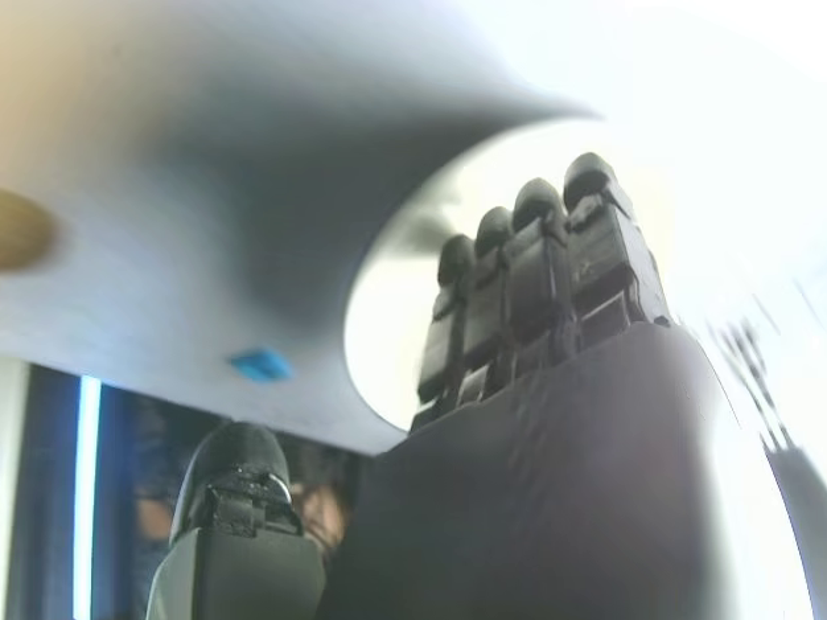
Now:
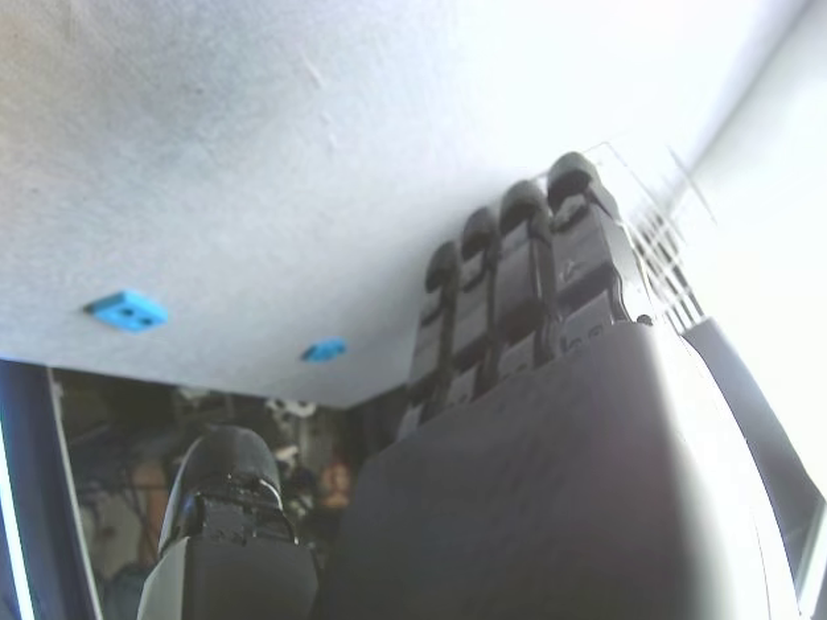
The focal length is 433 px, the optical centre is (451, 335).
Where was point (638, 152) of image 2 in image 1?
[753, 270]
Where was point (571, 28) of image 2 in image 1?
[734, 171]
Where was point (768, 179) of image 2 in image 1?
out of view
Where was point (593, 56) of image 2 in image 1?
[744, 193]
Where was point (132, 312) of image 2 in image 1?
[265, 368]
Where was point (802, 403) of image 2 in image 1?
out of view
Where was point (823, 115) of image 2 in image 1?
out of view
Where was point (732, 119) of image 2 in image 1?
out of view
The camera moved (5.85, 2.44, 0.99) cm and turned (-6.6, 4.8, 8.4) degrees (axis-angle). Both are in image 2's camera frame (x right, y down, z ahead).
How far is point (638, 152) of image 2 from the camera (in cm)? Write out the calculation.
In image 1: (753, 270)
Lens distortion: small
With the camera's turn undone = (753, 270) rotated by (6.6, -4.8, -8.4) degrees = (694, 182)
Disparity in x = 694 − 638 = 56 px
Pixels from centre = 694 − 451 = 243 px
Depth = (focal length × move right − pixels from centre × move ahead) / disparity = (433 × 5.85 − 243 × 0.99) / 56 = (2533.05 − 240.57) / 56 = 2292.48 / 56 = 40.9 cm
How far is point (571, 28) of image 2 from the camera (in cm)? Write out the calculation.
In image 1: (734, 171)
Lens distortion: small
With the camera's turn undone = (734, 171) rotated by (6.6, -4.8, -8.4) degrees = (669, 83)
Disparity in x = 669 − 571 = 98 px
Pixels from centre = 669 − 451 = 218 px
Depth = (focal length × move right − pixels from centre × move ahead) / disparity = (433 × 5.85 − 218 × 0.99) / 98 = (2533.05 − 215.82) / 98 = 2317.23 / 98 = 23.6 cm
